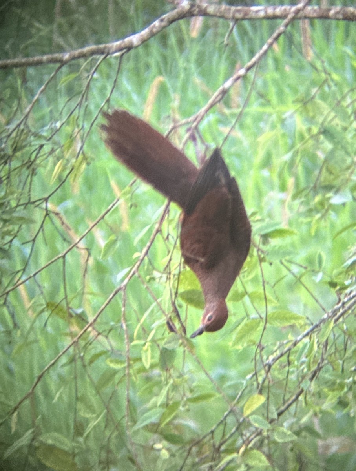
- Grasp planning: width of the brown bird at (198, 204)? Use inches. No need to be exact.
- approx. 3 inches
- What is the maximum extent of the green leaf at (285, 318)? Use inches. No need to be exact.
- approx. 2 inches
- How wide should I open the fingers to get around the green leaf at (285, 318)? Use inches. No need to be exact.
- approx. 1 inch
